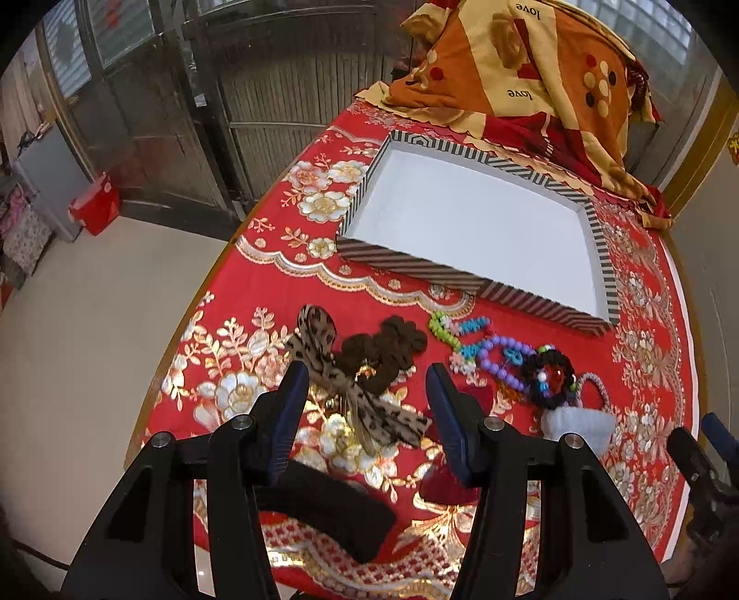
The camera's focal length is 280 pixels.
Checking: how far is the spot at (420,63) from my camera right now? About 0.550 metres from the camera.
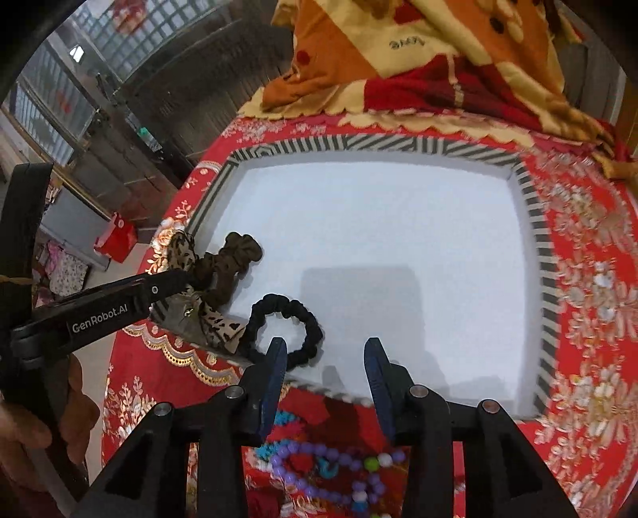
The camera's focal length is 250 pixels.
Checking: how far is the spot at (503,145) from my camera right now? About 0.210 metres from the camera.
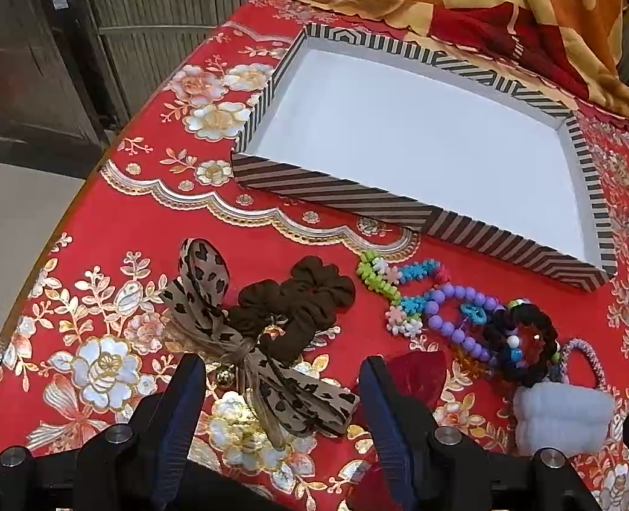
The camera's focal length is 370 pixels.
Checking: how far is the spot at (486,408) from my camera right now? About 0.217 metres from the camera.
